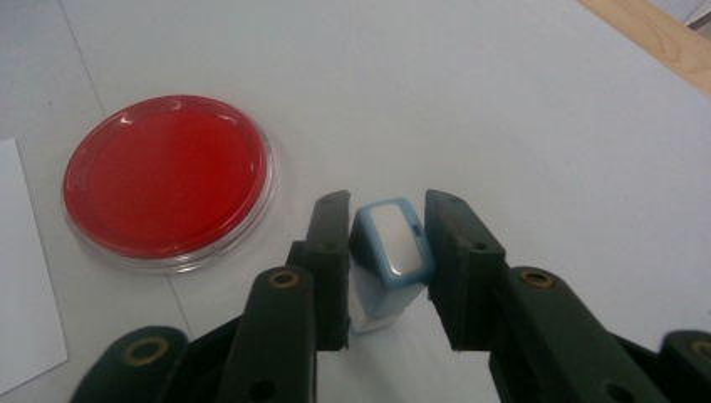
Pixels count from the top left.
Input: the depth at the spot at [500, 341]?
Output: I'd estimate 6.9cm.
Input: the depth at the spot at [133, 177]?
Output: I'd estimate 14.3cm.
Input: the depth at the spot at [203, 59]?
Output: I'd estimate 19.5cm.
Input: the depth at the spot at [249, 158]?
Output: I'd estimate 15.0cm.
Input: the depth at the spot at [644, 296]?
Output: I'd estimate 15.0cm.
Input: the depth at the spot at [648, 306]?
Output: I'd estimate 14.8cm.
